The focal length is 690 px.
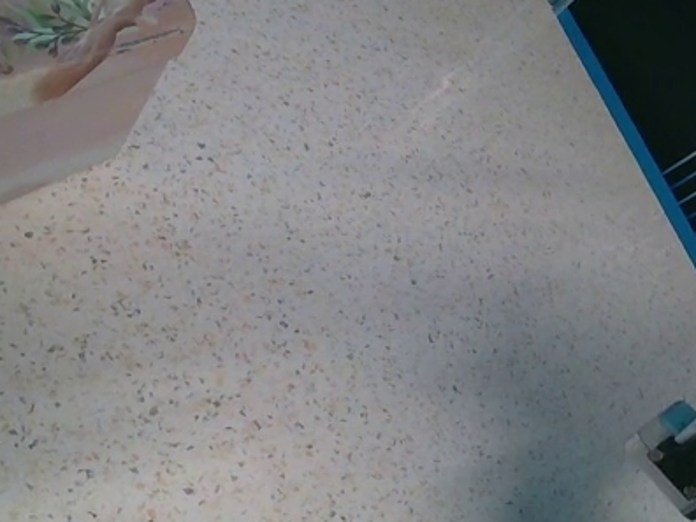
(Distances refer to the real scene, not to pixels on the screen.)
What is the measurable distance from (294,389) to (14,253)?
5.32 inches

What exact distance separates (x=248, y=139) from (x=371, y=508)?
20.9cm

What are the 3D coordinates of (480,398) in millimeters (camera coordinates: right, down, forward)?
(77, 80, 394)

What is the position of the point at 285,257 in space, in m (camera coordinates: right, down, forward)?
(-0.033, -0.001, 0.360)

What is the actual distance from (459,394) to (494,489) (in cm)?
5.5

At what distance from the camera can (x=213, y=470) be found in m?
0.278

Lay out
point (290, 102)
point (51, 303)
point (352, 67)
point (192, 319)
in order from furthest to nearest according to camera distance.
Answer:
point (352, 67), point (290, 102), point (192, 319), point (51, 303)

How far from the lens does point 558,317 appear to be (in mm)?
481

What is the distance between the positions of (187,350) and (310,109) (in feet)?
0.641

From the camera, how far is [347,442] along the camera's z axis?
1.061ft

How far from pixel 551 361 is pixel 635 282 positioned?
0.171m

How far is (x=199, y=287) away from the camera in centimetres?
32.0

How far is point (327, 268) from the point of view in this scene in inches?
14.76

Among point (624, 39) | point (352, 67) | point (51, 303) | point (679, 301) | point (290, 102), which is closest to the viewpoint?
point (51, 303)

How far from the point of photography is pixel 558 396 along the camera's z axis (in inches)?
17.24

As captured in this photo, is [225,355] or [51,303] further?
[225,355]

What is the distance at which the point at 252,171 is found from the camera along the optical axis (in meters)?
0.378

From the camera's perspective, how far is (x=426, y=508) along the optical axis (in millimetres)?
331

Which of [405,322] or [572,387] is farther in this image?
[572,387]

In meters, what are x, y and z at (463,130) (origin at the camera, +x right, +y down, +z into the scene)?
(0.087, -0.098, 0.531)

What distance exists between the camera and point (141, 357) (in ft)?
0.933

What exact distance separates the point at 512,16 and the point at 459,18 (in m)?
0.098
